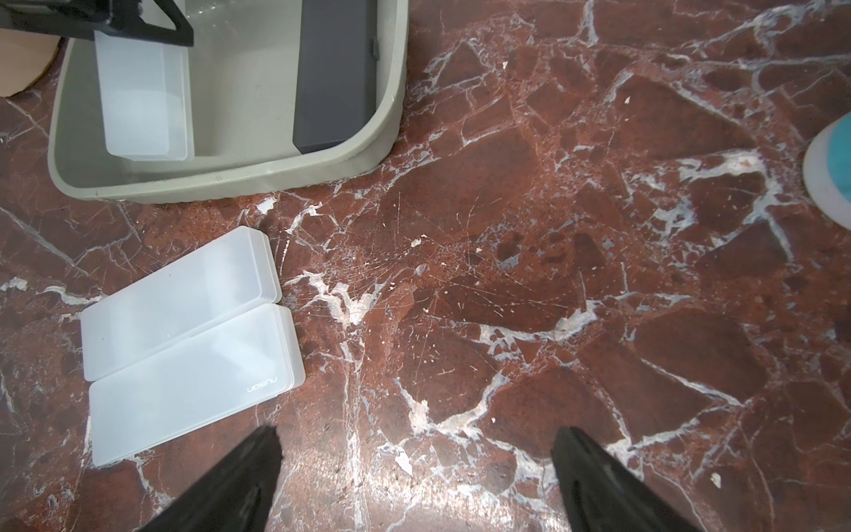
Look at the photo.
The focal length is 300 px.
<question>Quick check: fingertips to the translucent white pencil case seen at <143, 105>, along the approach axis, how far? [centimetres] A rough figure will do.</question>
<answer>24cm more.</answer>
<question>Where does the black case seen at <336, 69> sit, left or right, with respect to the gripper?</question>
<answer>left</answer>
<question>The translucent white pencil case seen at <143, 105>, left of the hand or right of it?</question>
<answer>Looks like left.</answer>
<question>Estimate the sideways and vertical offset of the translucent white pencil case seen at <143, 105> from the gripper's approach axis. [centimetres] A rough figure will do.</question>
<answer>The gripper should go 25cm left and 9cm up.</answer>
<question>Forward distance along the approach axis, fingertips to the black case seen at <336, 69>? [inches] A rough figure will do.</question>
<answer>10in forward.</answer>
